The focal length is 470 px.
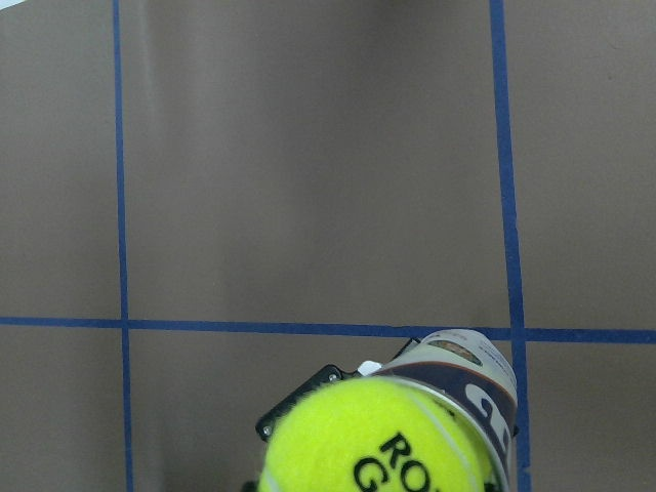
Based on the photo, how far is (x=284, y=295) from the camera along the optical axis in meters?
0.44

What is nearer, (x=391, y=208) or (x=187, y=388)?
(x=391, y=208)

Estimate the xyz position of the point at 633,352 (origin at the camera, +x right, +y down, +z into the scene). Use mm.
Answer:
(215, 76, 331)

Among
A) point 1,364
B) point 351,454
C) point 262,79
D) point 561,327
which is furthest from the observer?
point 1,364

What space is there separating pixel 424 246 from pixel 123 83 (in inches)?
14.85

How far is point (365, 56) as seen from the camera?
410mm

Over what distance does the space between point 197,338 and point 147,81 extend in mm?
279

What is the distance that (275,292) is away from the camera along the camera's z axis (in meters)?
0.45

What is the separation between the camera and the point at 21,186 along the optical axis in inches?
23.10

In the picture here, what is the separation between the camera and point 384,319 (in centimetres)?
40.2

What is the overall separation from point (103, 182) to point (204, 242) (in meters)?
0.15

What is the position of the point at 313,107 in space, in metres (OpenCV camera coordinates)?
(-0.014, -0.125, 0.430)

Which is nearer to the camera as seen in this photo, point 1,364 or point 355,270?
point 355,270

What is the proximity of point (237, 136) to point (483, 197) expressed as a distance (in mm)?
239

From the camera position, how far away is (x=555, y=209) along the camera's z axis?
1.152 feet

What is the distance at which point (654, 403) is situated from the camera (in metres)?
0.33

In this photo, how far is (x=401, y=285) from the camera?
0.40 m

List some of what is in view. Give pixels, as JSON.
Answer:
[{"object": "yellow-green tennis ball", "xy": [369, 441]}]
